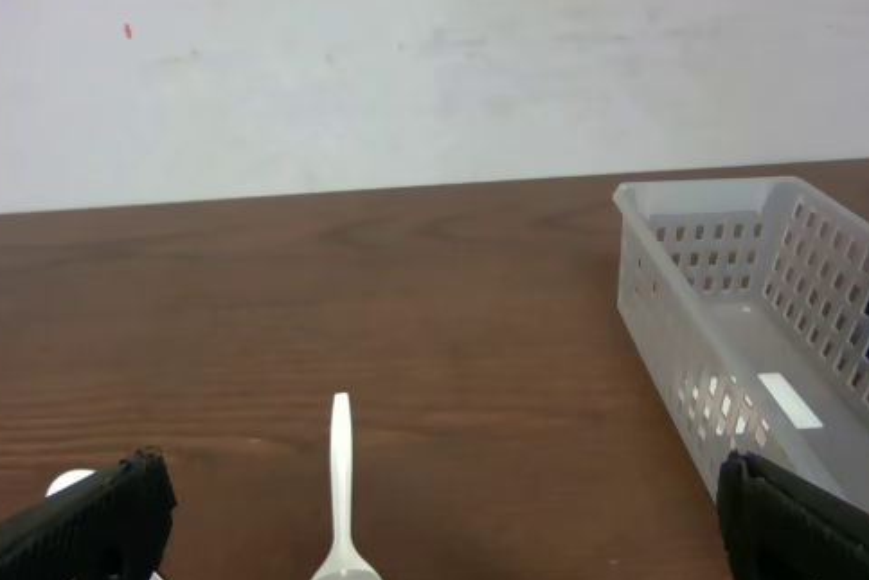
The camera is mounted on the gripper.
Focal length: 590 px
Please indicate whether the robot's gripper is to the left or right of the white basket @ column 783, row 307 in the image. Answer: left
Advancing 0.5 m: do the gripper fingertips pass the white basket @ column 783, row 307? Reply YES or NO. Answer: YES
